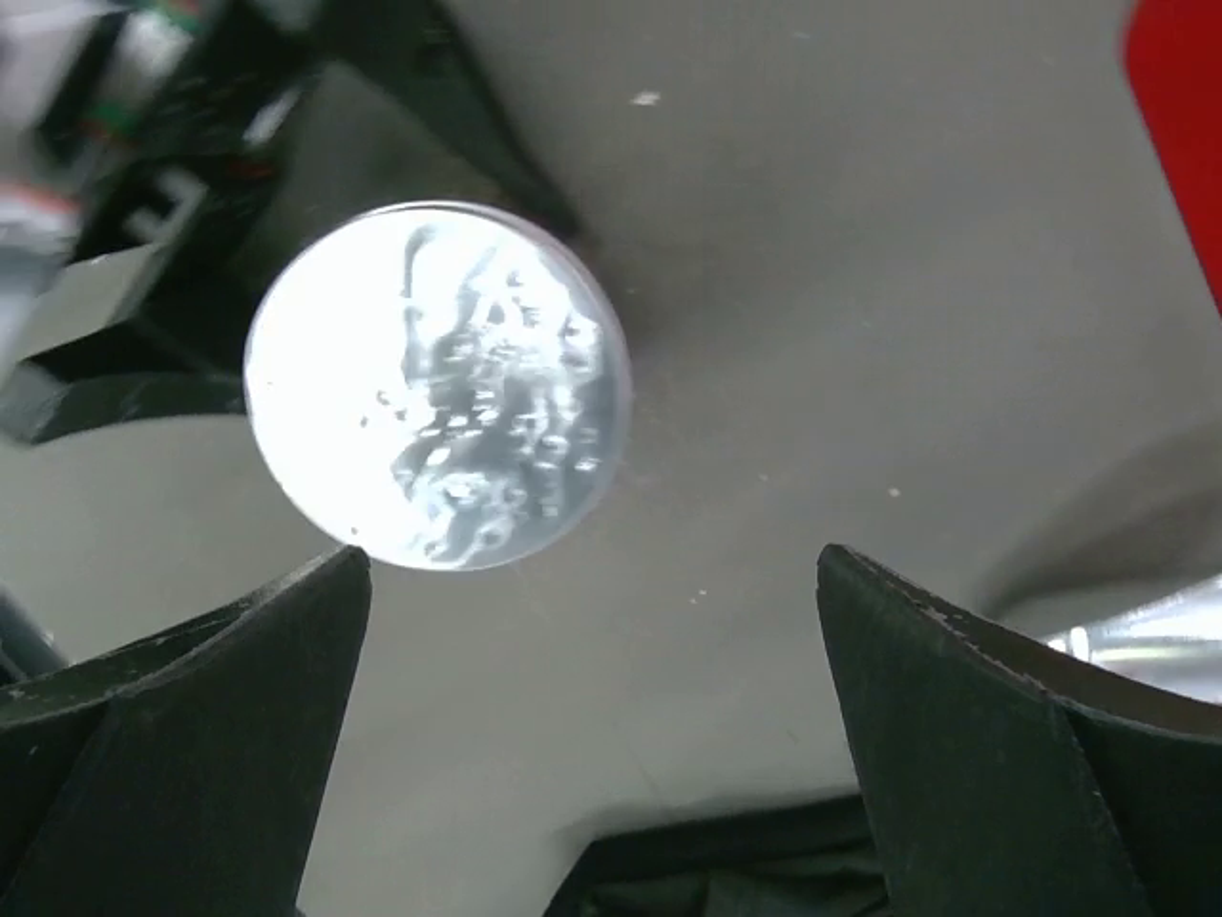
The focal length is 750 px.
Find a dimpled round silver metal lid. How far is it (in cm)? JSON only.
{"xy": [440, 390], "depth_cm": 16.6}
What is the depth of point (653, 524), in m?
0.290
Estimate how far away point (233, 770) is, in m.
0.094
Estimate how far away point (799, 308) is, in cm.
26.4
